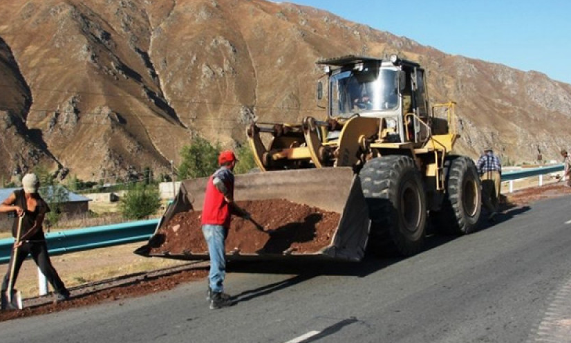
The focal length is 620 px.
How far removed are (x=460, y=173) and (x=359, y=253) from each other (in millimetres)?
4385

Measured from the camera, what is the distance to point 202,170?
5972 centimetres

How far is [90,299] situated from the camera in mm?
7904

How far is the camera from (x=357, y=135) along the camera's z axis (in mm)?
9851

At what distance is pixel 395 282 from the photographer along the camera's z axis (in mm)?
7676

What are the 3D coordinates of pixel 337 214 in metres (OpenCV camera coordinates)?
(0.72, 0.60, 8.51)

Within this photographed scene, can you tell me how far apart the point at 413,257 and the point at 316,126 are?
247 cm

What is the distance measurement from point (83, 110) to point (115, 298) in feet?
248

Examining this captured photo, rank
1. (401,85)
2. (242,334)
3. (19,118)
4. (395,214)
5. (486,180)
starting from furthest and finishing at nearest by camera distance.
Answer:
(19,118)
(486,180)
(401,85)
(395,214)
(242,334)

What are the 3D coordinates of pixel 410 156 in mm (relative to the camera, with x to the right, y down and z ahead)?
(2172, -258, 10617)

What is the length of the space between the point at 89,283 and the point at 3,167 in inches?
2656

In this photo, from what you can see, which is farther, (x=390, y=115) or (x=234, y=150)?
(x=234, y=150)

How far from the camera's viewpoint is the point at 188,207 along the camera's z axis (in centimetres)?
971

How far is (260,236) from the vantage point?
8356 mm

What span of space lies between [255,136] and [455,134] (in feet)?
13.6

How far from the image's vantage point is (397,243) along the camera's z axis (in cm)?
893

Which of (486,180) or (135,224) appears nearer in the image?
(135,224)

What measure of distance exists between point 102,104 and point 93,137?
5.65m

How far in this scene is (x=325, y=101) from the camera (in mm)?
11690

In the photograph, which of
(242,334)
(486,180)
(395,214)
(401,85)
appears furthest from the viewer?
(486,180)

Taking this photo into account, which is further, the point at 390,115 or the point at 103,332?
the point at 390,115

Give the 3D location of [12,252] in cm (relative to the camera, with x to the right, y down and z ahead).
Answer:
(-330, 98, 755)

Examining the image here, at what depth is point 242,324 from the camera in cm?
622
